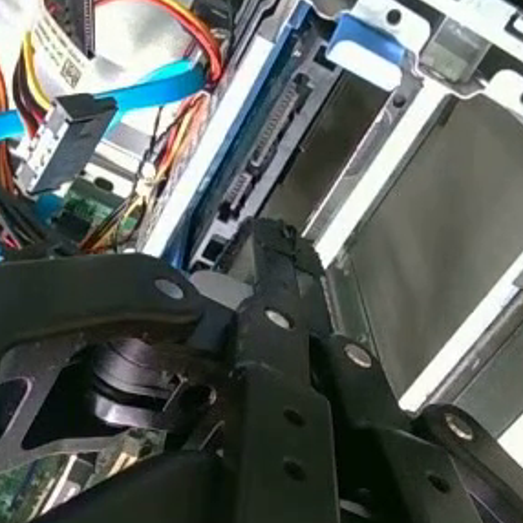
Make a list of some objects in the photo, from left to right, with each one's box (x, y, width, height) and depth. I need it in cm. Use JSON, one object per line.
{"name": "green circuit board", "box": [62, 194, 51, 29], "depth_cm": 33.3}
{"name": "yellow and red wire", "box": [82, 91, 126, 161], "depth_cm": 24.9}

